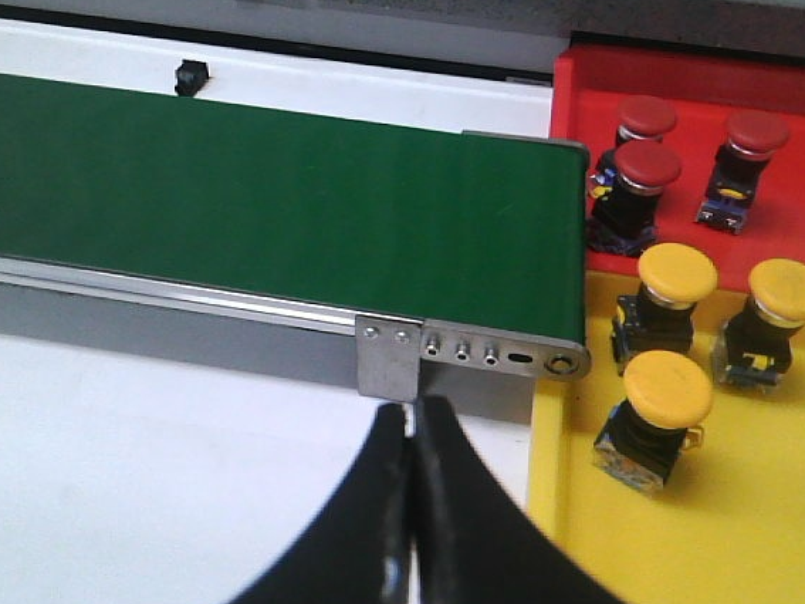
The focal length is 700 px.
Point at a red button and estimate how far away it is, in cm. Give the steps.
Position in the image: (645, 162)
Endpoints: (616, 164), (680, 164)
Apparent span = 680 - 616 = 64 px
True span: about 3.6 cm
Depth = focal length * true span / apparent span = 700 * 3.6 / 64 = 39.4 cm
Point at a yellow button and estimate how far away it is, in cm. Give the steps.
Position in the image: (666, 387)
Endpoints: (625, 389), (712, 389)
Apparent span = 712 - 625 = 87 px
True span: about 3.7 cm
Depth = focal length * true span / apparent span = 700 * 3.7 / 87 = 29.8 cm
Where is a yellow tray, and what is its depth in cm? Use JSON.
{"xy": [756, 529], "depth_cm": 33.7}
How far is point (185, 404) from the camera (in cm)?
38.2
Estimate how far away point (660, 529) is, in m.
0.337
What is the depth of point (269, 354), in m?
0.404
